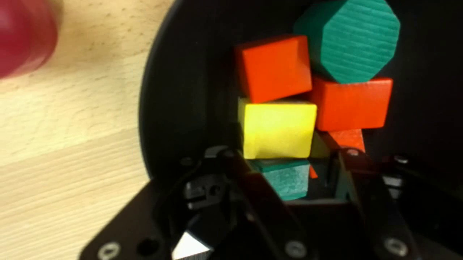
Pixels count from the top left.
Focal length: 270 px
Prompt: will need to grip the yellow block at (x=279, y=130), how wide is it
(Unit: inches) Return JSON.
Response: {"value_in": 1.5}

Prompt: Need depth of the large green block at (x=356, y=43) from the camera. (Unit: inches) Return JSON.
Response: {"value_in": 4.5}

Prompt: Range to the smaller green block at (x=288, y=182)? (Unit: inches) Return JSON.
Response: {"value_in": 5.6}

